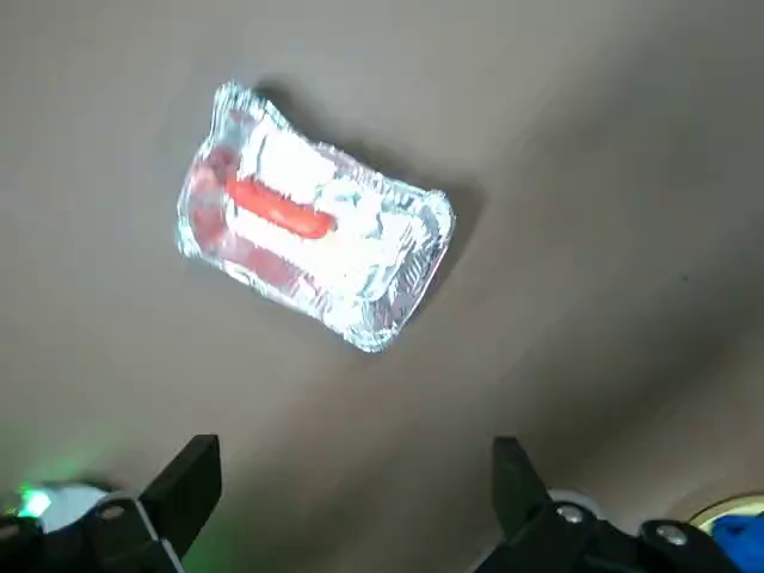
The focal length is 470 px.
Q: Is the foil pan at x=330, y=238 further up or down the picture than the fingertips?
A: up
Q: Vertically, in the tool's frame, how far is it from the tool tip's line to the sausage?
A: 8.3 centimetres up
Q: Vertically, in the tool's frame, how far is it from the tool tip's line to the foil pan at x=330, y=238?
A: 6.6 centimetres up
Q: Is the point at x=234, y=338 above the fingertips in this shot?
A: yes
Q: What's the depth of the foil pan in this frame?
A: 43.6 centimetres
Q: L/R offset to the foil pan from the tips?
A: 4.7 centimetres to the left
